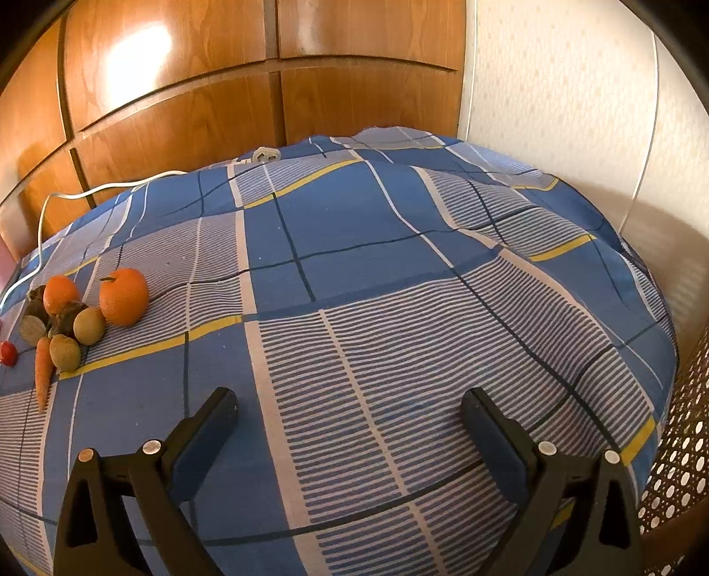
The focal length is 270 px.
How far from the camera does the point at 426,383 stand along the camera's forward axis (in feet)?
0.384

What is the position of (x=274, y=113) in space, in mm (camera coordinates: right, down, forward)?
(-125, -331, 362)

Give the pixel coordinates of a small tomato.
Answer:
(8, 353)

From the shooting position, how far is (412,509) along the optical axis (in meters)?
0.074

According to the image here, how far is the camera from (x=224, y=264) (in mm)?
181

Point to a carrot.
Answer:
(43,372)

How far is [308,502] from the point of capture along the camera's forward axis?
78 mm

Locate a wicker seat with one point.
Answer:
[678, 465]

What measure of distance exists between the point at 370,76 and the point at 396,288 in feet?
1.483

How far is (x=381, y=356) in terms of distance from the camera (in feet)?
0.420

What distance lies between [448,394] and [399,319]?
4.9cm

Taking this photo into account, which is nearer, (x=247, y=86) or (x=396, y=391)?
(x=396, y=391)

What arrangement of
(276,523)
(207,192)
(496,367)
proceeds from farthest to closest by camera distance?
(207,192), (496,367), (276,523)

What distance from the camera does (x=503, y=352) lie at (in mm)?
126

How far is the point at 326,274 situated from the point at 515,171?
0.388 m

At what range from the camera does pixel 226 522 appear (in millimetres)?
70

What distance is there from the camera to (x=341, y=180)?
233 millimetres

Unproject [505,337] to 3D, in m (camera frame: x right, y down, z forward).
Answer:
(0.086, 0.016, 0.132)

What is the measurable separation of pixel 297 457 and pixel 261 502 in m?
0.024

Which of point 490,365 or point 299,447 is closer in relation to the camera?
point 299,447
